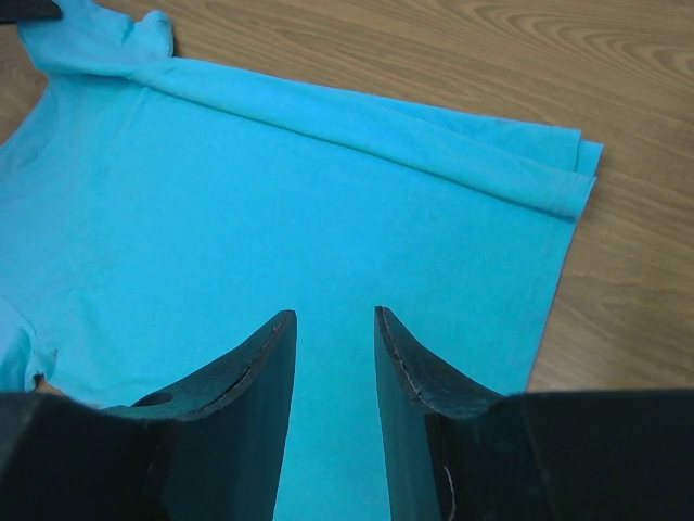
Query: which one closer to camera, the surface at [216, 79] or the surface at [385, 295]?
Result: the surface at [385, 295]
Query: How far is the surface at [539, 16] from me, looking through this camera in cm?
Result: 33.2 centimetres
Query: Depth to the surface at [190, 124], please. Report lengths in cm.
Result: 41.8 centimetres
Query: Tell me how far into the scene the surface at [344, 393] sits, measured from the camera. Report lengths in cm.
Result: 29.9 centimetres
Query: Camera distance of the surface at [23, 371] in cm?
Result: 38.9 centimetres
